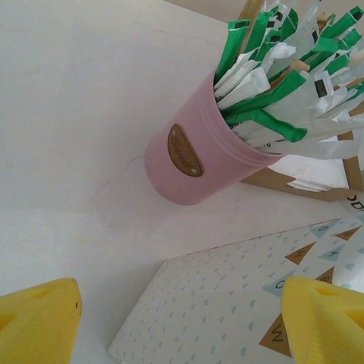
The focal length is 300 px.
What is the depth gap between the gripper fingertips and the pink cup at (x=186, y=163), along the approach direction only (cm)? 20.7cm.
